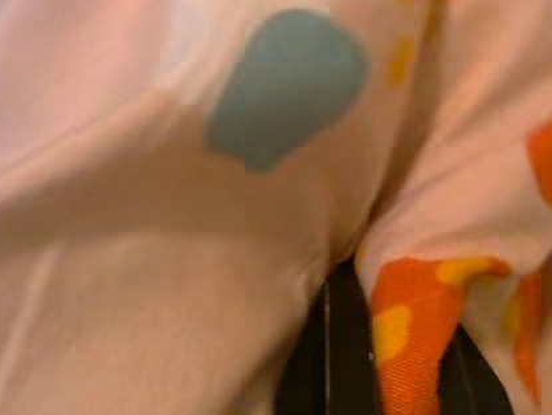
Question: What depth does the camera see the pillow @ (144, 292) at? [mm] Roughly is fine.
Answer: 73

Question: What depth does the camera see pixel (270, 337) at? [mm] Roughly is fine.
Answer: 79

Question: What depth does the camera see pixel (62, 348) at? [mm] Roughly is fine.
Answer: 69

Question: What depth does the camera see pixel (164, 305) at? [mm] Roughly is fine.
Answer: 73

